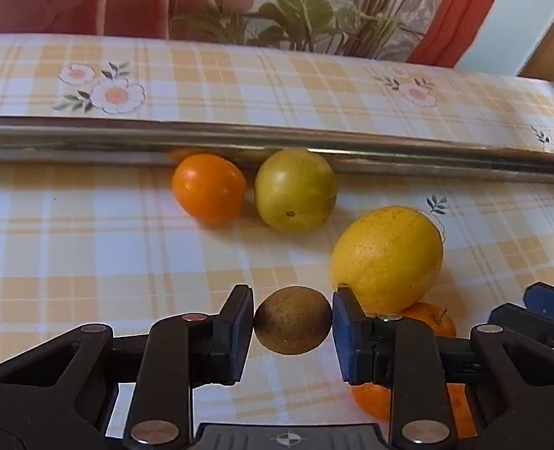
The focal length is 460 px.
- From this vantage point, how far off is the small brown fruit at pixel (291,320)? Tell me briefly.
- It's 13.6 centimeters away.
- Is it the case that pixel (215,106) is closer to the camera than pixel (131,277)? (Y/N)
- N
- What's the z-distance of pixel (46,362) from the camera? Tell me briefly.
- 8.2 centimeters, roughly.
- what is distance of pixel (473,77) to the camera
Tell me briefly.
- Roughly 48.0 centimeters from the viewpoint.
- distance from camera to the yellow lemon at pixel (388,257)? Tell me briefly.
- I'd say 21.7 centimeters.
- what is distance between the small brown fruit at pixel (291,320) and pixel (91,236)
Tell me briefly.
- approx 13.8 centimeters
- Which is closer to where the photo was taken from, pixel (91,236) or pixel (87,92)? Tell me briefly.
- Pixel (91,236) is closest.
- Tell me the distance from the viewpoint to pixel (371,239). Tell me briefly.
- It's roughly 22.1 centimeters from the lens.
